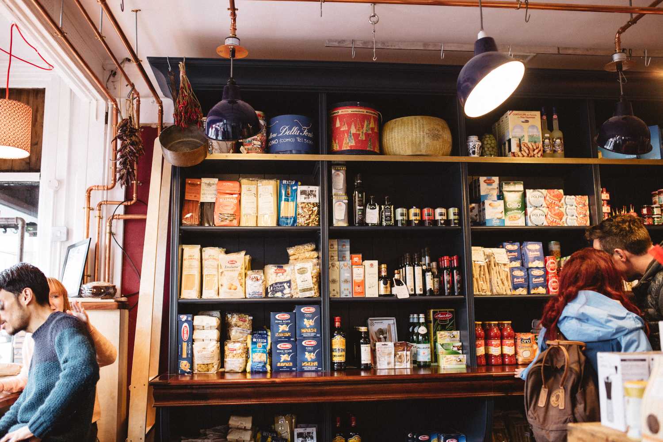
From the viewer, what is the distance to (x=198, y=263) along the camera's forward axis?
129 inches

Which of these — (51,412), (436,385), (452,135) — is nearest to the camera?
(51,412)

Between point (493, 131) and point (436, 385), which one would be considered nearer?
point (436, 385)

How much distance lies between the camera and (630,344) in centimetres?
214

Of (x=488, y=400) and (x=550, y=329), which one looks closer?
(x=550, y=329)

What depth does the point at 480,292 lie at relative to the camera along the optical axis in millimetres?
3367

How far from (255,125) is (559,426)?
77.2 inches

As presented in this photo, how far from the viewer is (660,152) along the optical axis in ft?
11.7

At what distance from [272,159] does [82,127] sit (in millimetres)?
1589

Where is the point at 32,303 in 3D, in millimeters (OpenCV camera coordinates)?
(-1349, 373, 2270)

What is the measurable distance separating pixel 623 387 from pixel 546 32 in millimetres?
2742

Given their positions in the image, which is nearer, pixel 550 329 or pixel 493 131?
pixel 550 329

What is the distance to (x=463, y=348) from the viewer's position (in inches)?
133

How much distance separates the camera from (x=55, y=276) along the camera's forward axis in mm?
3584

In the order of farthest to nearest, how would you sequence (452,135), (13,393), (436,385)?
(452,135) > (436,385) > (13,393)

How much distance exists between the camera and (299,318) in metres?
3.23

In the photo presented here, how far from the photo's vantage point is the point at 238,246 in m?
3.64

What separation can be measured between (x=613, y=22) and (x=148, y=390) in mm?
3793

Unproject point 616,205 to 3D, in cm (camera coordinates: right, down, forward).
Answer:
(221, -12, 391)

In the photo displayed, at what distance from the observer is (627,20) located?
129 inches

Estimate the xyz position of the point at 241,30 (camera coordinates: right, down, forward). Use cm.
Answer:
(-59, -125, 332)

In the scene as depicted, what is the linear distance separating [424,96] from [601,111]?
1444 mm

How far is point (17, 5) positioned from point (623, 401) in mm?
3114
